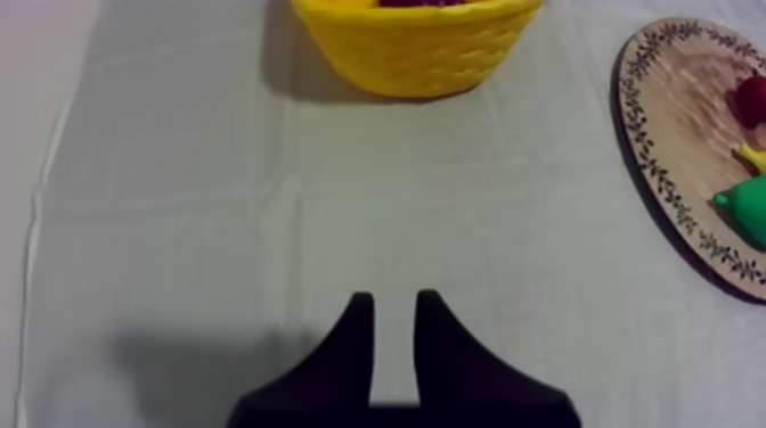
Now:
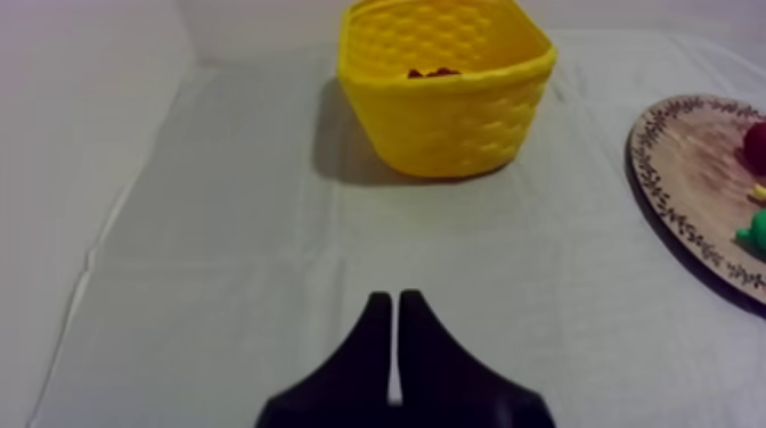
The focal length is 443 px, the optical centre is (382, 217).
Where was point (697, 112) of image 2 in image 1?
[693, 40]
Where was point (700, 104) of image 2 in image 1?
[698, 31]
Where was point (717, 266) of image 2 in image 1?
[690, 234]
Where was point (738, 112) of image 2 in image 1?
[736, 47]
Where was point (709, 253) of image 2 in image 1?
[684, 217]
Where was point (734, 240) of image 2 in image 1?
[711, 203]
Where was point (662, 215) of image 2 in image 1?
[643, 167]
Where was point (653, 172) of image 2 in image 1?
[640, 111]
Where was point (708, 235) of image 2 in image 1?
[686, 194]
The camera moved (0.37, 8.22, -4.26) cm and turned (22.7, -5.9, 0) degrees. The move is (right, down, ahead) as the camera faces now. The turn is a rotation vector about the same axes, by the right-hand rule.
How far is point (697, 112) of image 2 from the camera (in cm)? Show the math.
Match in image 1: (693, 40)
Lens distortion: too large to triangulate
Depth ≈ 42.5 cm
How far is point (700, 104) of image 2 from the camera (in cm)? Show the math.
Match in image 1: (698, 31)
Lens distortion: too large to triangulate
Depth ≈ 43.2 cm
